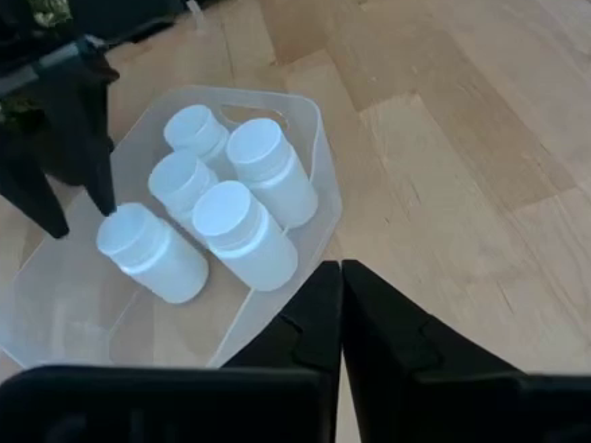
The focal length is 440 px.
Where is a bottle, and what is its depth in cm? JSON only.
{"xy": [261, 154], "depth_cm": 25.2}
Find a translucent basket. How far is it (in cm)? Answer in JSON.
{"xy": [76, 315], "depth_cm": 33.0}
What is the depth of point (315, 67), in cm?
39.5
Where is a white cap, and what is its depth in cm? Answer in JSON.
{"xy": [183, 178], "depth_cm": 26.5}
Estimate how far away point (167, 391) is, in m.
0.035
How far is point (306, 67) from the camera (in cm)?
40.0
